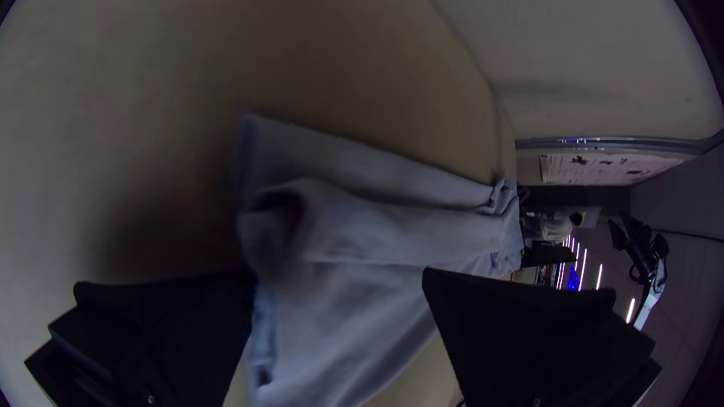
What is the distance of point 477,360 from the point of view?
62 mm

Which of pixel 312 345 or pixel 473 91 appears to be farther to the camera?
pixel 473 91

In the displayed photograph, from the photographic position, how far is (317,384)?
140 mm

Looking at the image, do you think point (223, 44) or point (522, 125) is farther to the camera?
point (522, 125)

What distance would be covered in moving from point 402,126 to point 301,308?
0.158 metres

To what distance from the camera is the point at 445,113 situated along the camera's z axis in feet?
0.913

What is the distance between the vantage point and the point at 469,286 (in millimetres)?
71

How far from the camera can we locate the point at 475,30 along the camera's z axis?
318 millimetres

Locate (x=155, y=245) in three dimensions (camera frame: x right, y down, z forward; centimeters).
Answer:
(-7.4, 1.5, 8.1)

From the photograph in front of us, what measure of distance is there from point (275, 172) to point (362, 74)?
10.0cm

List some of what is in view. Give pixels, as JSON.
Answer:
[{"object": "shirt", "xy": [347, 234]}]

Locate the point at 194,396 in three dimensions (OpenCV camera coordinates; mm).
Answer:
(-41, 52, 48)

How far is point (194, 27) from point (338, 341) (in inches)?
7.10

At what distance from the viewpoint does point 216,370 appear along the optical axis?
61 mm

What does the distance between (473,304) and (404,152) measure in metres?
0.157

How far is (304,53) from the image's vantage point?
127 millimetres

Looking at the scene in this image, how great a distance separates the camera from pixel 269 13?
0.107 meters

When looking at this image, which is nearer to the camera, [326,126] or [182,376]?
[182,376]
